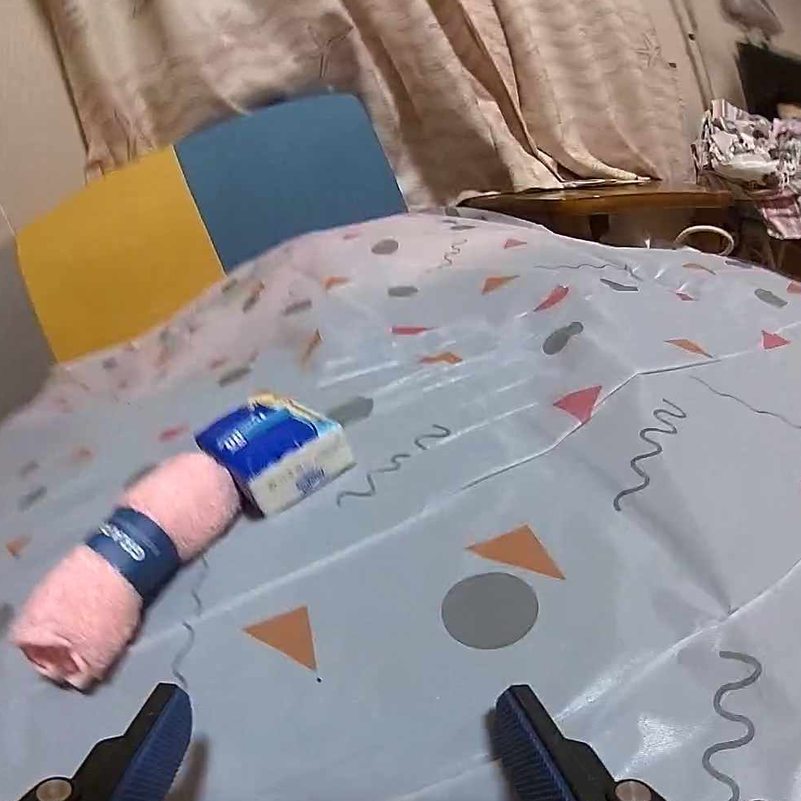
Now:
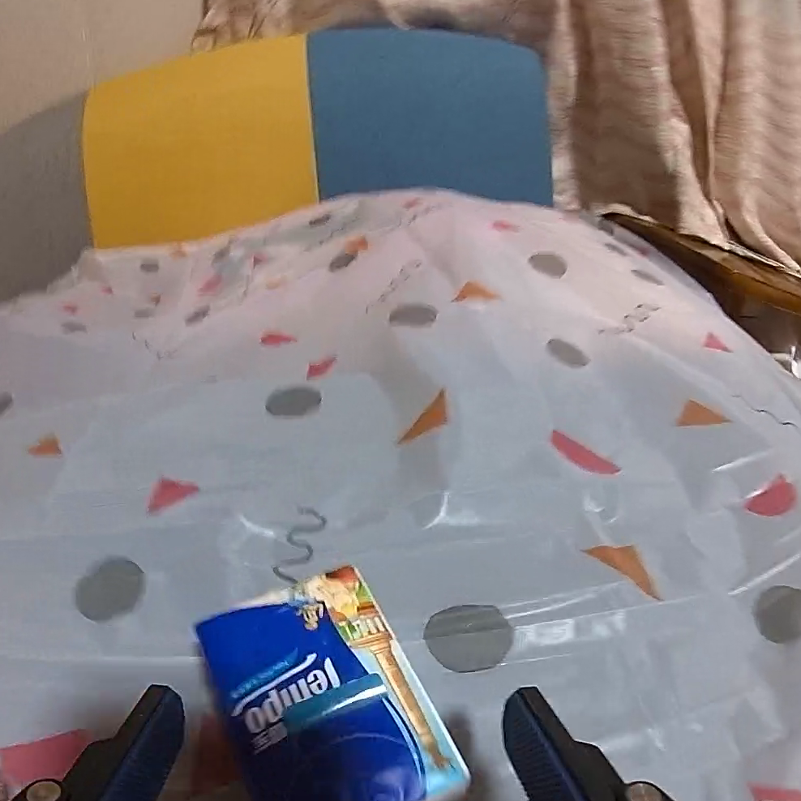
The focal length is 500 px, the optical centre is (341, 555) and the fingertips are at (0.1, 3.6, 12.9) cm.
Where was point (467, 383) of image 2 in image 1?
[333, 324]
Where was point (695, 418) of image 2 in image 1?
[494, 285]
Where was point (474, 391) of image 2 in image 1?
[338, 326]
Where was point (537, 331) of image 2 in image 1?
[380, 287]
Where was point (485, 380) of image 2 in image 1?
[346, 320]
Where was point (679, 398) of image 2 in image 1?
[483, 280]
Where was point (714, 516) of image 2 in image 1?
[509, 324]
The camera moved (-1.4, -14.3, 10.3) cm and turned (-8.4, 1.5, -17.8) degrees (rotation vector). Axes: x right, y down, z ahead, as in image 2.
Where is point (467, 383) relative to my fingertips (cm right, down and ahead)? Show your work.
In image 1: (333, 324)
Lens distortion: too large to triangulate
Depth by eye ≈ 23.7 cm
Right of the camera ≈ 6.4 cm
Down from the camera ≈ -8.7 cm
Offset = (right, down, depth) − fingertips = (6.4, -8.7, 23.7) − (0.1, 3.6, 12.9) = (6.3, -12.3, 10.8) cm
Between the fingers? no
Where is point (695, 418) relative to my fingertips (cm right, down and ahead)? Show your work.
In image 1: (494, 285)
Lens distortion: too large to triangulate
Depth by eye ≈ 21.9 cm
Right of the camera ≈ 19.7 cm
Down from the camera ≈ -7.6 cm
Offset = (right, down, depth) − fingertips = (19.7, -7.6, 21.9) − (0.1, 3.6, 12.9) = (19.6, -11.2, 9.0) cm
Between the fingers? no
